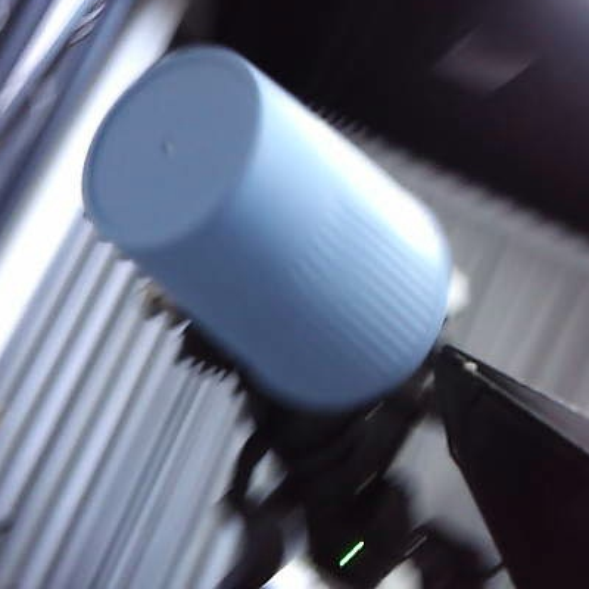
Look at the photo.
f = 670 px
**Let me know the length of the light blue cup. [centimeters] Roughly is fine. Spell it out.**
twelve centimetres

**How wide is the light blue cup, so I know how far to open the claw in centimeters? Roughly is fine. Spell it out.**
seven centimetres

